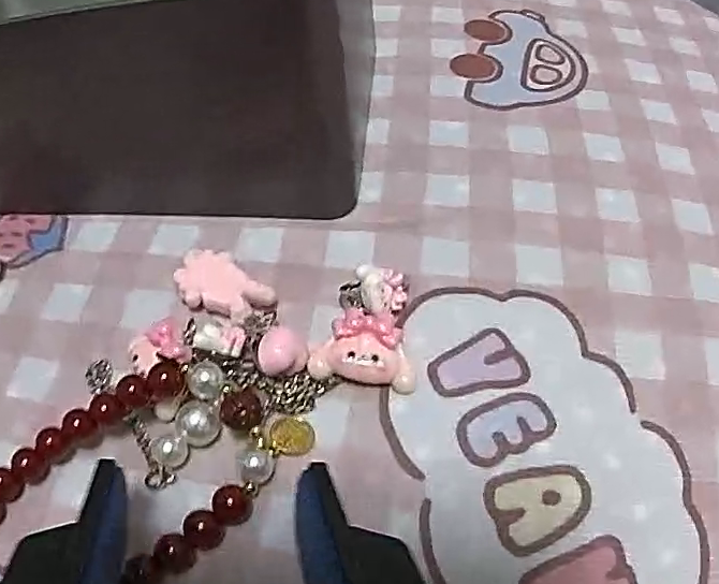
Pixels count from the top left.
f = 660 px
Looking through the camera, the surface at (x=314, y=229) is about 173 mm away.
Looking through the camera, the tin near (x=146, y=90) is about 145 mm away.
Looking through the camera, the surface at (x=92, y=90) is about 145 mm away.
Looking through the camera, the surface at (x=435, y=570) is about 119 mm away.
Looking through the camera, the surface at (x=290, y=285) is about 162 mm away.
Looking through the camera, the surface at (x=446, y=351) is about 149 mm away.
